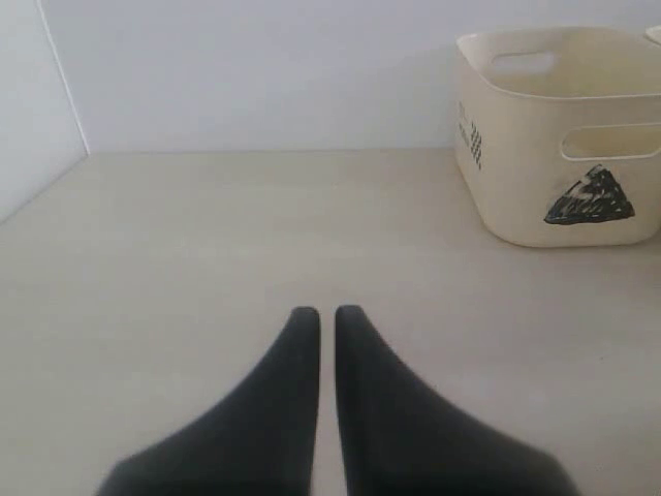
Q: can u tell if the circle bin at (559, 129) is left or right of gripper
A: right
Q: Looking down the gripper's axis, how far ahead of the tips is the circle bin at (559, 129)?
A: 27.8 centimeters
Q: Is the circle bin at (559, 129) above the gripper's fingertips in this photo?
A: yes
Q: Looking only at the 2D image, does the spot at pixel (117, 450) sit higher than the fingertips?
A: no
